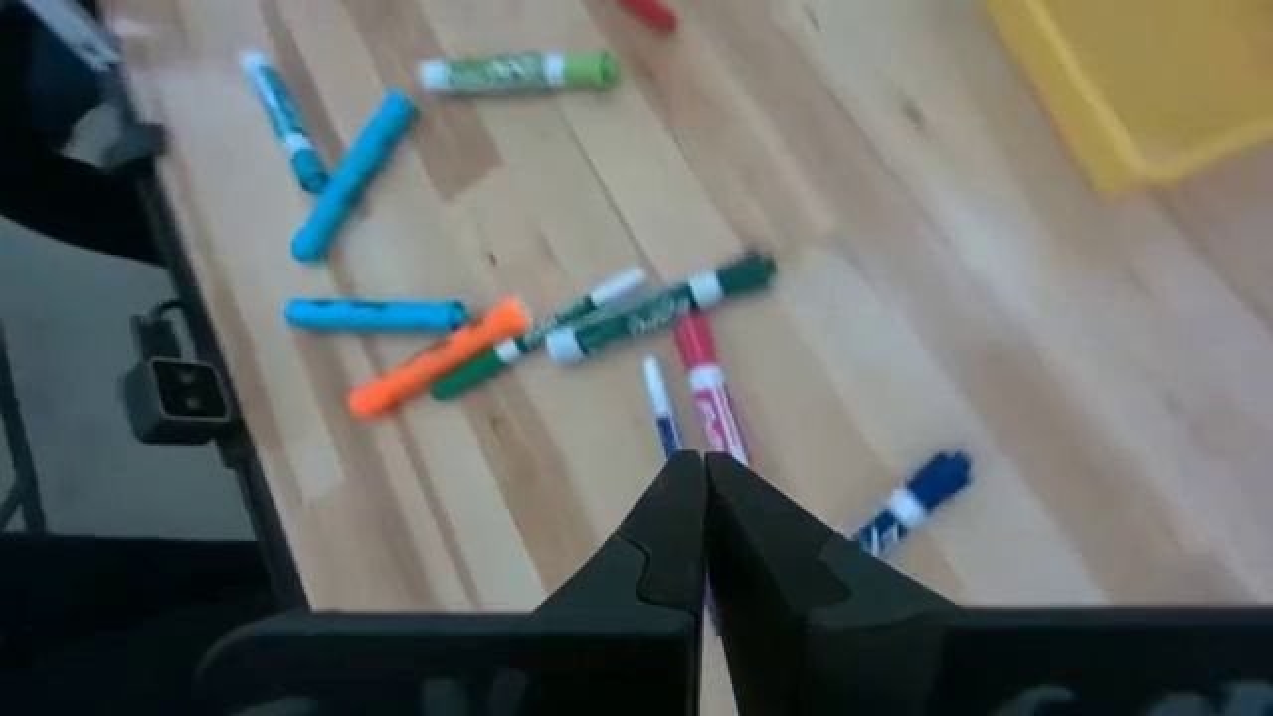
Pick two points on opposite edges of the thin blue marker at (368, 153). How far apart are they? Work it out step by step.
True size ≈ 12.1 cm
Opposite edges: (298, 260), (407, 96)
Size in pixels = √((407 - 298)² + (260 - 96)²) = 197 px
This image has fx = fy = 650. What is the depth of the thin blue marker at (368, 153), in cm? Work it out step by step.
Depth = focal length · true size / size in pixels = 650 · 12.1 / 197 = 39.9 cm
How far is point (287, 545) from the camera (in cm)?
38.6
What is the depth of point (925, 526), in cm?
28.1
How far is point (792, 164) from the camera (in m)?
0.324
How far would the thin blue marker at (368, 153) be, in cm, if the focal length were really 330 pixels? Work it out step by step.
Depth = focal length · true size / size in pixels = 330 · 12.1 / 197 = 20.3 cm
